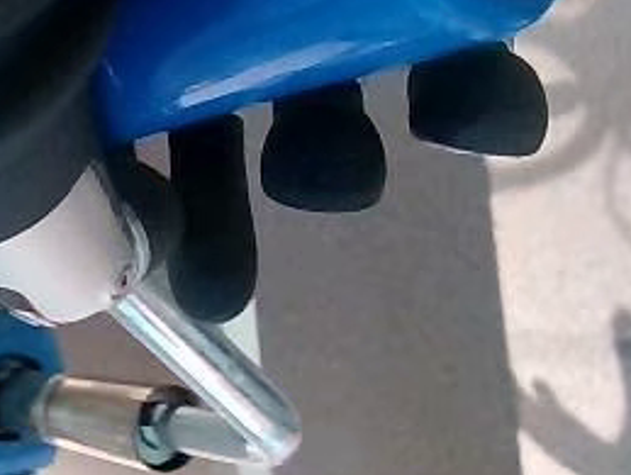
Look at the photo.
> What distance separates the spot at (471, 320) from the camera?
Roughly 0.542m.
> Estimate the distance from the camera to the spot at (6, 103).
Roughly 0.063m.
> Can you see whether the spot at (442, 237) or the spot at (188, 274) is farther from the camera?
The spot at (442, 237).
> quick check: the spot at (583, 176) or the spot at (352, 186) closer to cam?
The spot at (352, 186).
